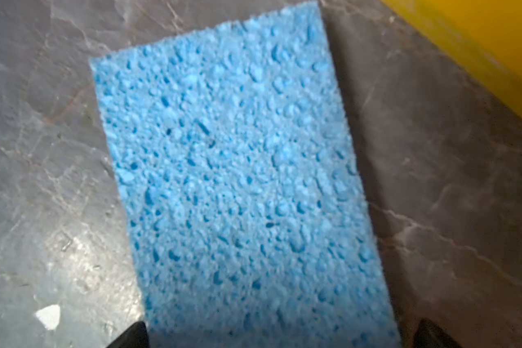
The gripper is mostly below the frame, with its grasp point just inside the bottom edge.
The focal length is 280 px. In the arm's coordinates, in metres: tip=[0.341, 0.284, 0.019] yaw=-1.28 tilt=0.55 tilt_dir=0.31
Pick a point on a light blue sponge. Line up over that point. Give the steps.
Light blue sponge: at (277, 345)
Spot straight below the gripper: (273, 340)
Error right in the picture ≈ 0.002 m
Error up in the picture ≈ 0.003 m
Picture right, in the arm's axes = (cos(yaw), sin(yaw)) = (cos(-1.28), sin(-1.28)) = (0.287, -0.958)
Picture up, in the arm's axes = (-sin(yaw), cos(yaw)) = (0.958, 0.287)
Move = error right × picture right + error up × picture up = 0.002 × (0.287, -0.958) + 0.003 × (0.958, 0.287) = (0.003, -0.001) m
Goal = tip + move = (0.341, 0.284) + (0.003, -0.001) = (0.344, 0.283) m
Length of the move = √(0.003² + (-0.001)²) = 0.003 m
Lined up before the move (within 0.02 m)? 0.003 < 0.02, so yes
